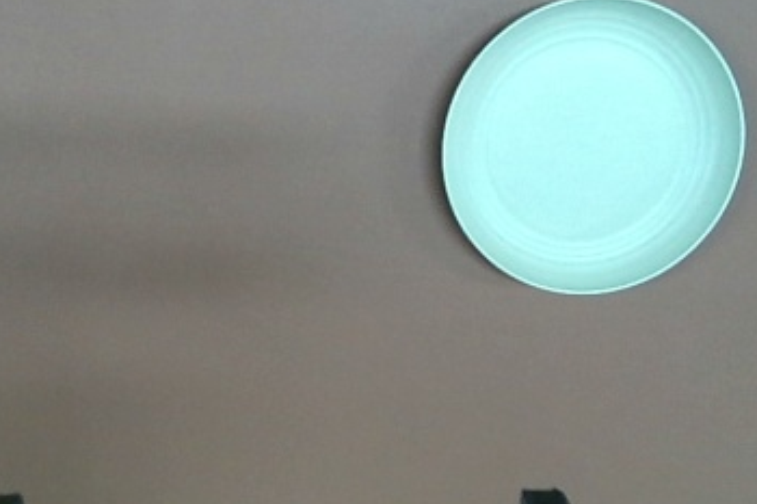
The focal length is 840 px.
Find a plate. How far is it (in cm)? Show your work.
Position in the image: (595, 128)
Edges: (483, 254), (702, 35)
Size in pixels = sqrt((702 - 483)^2 + (254 - 35)^2) = 310 px
Real size: about 22.4 cm
Distance from the camera = focal length * real size / size in pixels = 840 * 22.4 / 310 = 60.7 cm
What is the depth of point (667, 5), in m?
0.611
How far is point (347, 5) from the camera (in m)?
0.612
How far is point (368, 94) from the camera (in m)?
0.627
